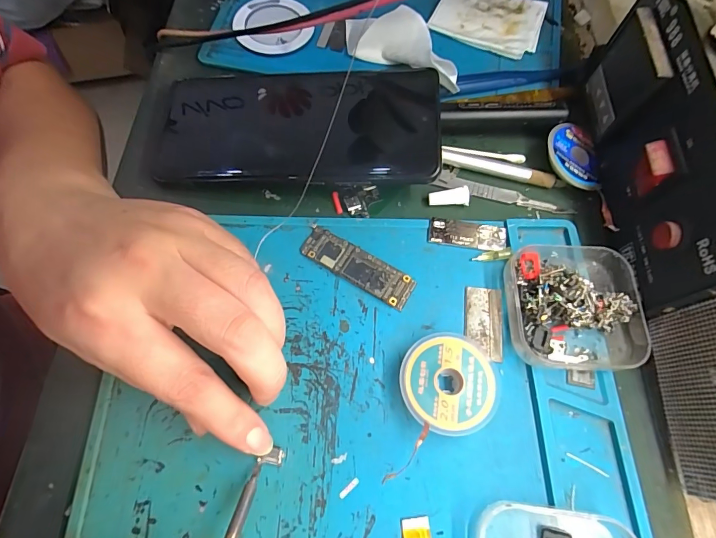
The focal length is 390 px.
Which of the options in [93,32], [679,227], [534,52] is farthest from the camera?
[93,32]

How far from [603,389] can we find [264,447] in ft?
0.539

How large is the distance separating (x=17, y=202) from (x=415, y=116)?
212 millimetres

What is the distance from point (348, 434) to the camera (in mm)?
182

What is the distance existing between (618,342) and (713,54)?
133 mm

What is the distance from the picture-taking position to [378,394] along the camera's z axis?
0.189m

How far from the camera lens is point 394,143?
0.255m

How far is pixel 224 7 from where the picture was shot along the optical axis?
0.291m

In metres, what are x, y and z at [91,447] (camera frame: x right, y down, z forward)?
(-0.120, 0.080, 0.174)

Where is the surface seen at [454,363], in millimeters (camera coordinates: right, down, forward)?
(46, 45, 185)

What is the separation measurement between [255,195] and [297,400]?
0.397 ft

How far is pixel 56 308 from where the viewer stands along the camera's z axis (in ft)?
0.464

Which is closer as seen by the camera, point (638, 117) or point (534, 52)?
point (638, 117)

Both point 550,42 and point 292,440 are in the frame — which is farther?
point 550,42

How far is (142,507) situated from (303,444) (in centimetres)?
7.2

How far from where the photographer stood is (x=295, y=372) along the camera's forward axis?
192mm

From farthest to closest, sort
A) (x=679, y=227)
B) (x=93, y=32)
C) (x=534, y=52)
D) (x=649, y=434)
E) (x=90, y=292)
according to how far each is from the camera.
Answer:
1. (x=93, y=32)
2. (x=534, y=52)
3. (x=649, y=434)
4. (x=679, y=227)
5. (x=90, y=292)

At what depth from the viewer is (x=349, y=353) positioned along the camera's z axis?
196 millimetres

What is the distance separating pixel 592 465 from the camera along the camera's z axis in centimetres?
18.0

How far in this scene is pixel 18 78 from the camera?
0.270m

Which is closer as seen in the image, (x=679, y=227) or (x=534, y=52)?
(x=679, y=227)

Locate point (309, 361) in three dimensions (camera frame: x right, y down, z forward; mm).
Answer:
(-25, 46, 194)

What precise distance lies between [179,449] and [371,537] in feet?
0.308
